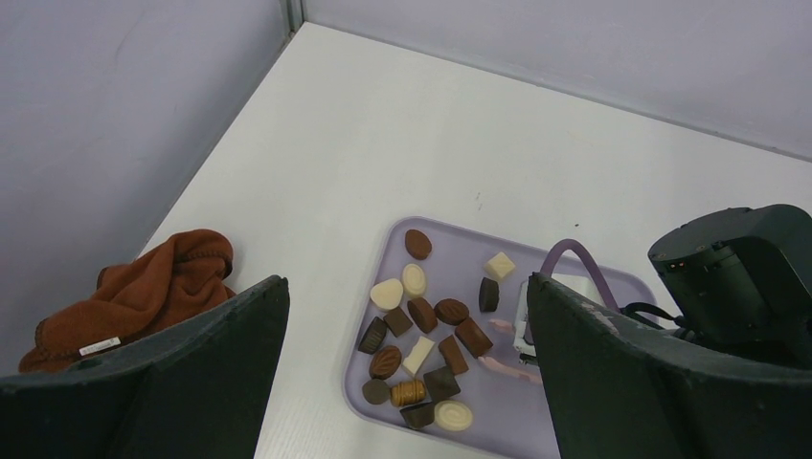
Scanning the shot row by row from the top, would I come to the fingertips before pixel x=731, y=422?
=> yes
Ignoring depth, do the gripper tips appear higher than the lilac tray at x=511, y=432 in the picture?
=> yes
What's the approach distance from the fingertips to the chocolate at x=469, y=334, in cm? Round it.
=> 10 centimetres
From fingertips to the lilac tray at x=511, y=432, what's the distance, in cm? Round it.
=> 30 centimetres
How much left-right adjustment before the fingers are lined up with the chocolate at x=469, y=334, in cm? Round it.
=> 6 centimetres right
